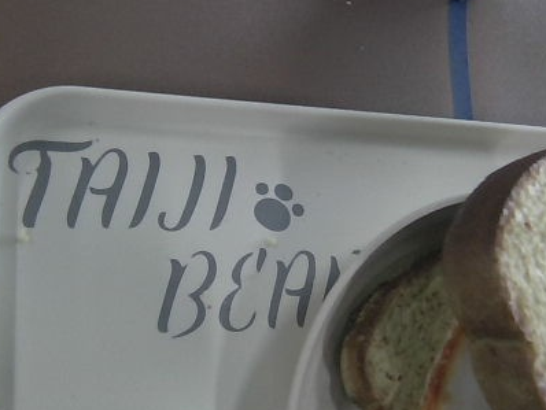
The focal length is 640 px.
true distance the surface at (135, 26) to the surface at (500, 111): 17 cm.
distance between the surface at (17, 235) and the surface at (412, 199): 16 cm.
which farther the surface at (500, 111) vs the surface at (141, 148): The surface at (500, 111).
